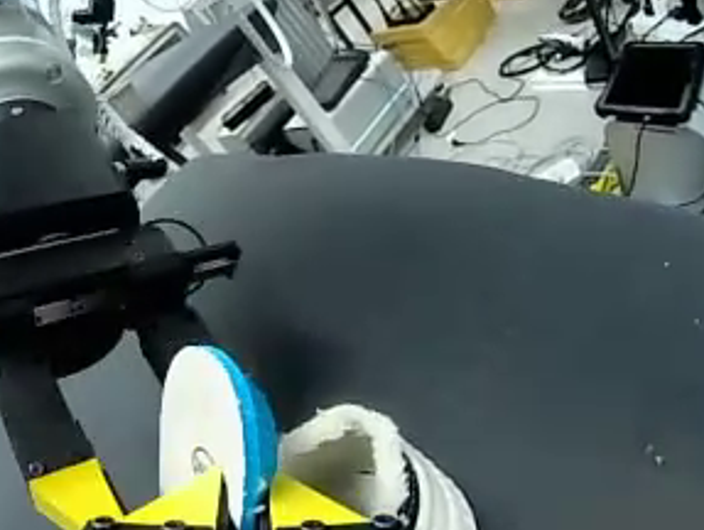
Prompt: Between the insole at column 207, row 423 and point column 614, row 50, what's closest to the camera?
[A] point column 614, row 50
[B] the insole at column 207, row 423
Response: B

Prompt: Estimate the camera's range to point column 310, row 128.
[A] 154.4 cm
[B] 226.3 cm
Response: A

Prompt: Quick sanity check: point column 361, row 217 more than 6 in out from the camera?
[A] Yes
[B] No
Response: A

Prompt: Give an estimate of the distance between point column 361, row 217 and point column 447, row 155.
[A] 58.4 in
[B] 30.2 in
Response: A

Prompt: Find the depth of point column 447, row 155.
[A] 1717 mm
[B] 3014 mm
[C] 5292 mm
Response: A

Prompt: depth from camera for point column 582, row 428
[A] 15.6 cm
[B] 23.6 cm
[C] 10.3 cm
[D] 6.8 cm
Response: A

